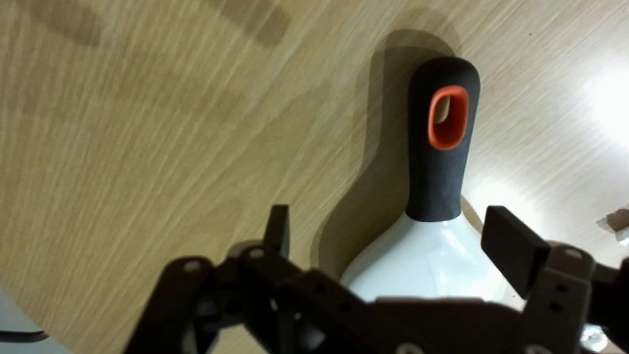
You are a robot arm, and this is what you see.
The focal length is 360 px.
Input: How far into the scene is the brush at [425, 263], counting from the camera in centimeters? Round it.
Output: 26
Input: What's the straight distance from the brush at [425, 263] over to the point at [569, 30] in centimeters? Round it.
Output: 17
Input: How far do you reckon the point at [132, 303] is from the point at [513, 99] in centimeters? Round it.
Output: 39
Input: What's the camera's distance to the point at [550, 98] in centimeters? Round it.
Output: 21
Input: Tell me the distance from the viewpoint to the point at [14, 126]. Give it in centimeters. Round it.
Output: 23
